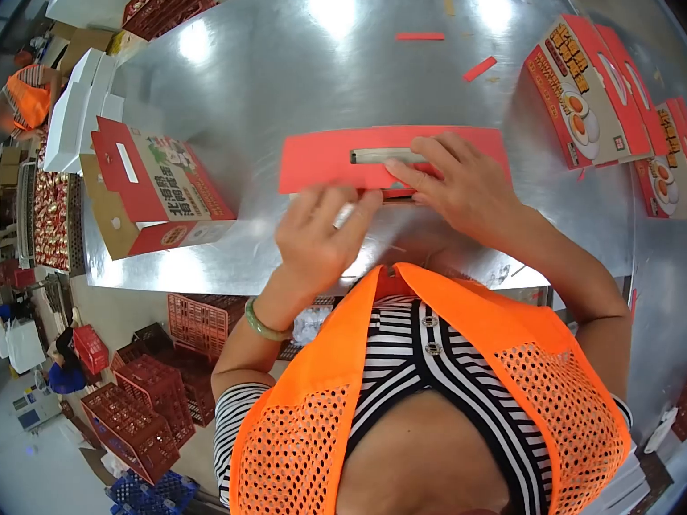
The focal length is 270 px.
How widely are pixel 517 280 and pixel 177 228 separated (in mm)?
670

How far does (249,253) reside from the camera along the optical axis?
58.9 centimetres

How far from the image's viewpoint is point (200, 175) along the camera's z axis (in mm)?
556

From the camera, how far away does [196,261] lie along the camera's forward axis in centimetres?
61.6

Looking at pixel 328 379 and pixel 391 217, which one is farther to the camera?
pixel 391 217

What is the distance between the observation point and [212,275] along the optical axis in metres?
0.609

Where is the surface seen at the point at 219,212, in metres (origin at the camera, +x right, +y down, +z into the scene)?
(-0.262, -0.094, 0.530)

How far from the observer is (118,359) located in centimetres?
114.3

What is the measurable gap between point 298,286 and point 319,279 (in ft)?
0.083

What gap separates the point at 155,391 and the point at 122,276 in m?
0.571

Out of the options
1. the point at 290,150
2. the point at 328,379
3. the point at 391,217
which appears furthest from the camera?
the point at 391,217

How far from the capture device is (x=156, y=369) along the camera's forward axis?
39.65 inches

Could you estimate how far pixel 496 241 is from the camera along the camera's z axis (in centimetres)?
24.8

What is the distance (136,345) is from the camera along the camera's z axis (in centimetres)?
129.0

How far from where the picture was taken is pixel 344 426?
17.3 cm

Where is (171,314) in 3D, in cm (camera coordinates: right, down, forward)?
(-94.6, 31.7, 127.2)

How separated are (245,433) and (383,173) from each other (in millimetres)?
305

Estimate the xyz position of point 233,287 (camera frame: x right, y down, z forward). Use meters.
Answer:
(-0.261, 0.071, 0.611)

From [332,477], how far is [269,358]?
215 mm

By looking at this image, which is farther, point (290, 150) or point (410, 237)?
point (410, 237)

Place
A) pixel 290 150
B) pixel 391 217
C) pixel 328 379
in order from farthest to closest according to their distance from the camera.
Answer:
pixel 391 217, pixel 290 150, pixel 328 379

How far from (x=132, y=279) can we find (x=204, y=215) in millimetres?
440
